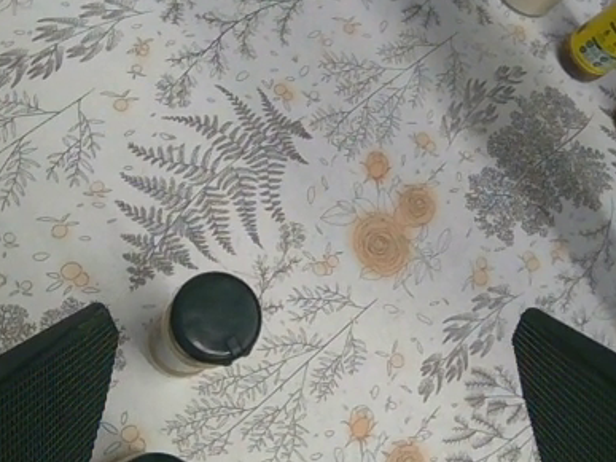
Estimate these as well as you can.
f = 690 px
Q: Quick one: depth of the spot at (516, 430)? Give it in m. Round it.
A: 0.45 m
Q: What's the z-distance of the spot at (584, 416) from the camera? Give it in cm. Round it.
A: 11 cm
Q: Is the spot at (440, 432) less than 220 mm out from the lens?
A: no
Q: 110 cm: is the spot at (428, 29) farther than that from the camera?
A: no
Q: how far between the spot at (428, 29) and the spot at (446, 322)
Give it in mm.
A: 226 mm
